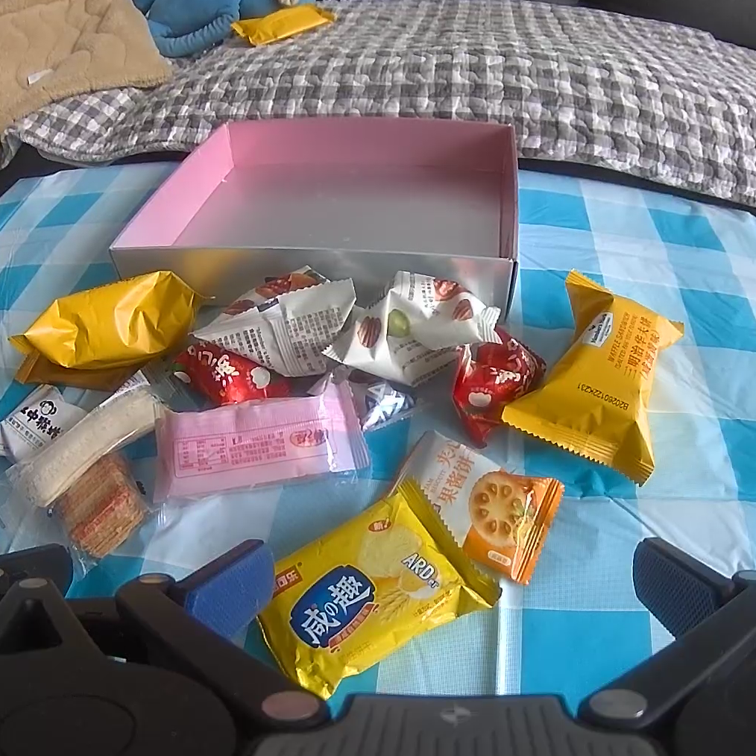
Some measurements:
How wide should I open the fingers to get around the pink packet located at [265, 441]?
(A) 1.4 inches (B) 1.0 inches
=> (A)
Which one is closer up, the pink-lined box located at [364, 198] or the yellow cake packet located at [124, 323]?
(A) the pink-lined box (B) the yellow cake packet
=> (B)
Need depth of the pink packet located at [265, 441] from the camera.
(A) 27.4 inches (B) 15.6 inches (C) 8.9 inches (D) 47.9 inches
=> (C)
